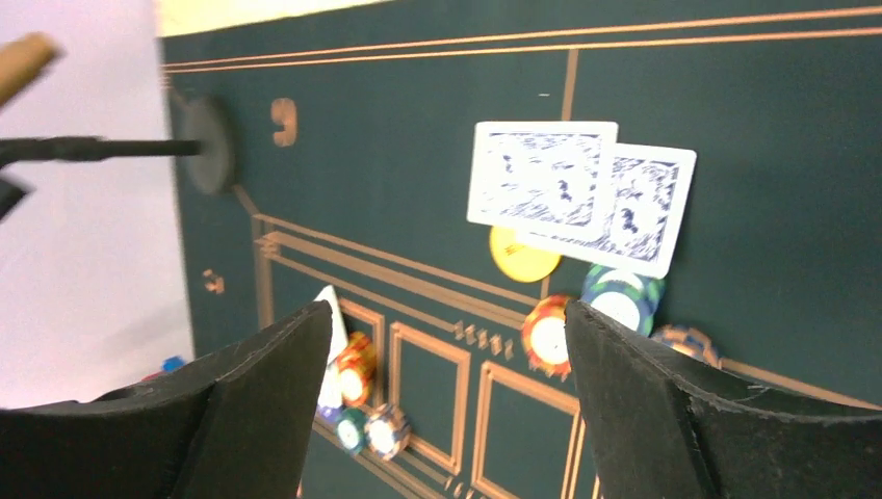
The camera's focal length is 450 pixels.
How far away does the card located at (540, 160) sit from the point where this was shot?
Approximately 26 centimeters
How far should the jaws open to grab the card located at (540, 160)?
Approximately 6 centimeters
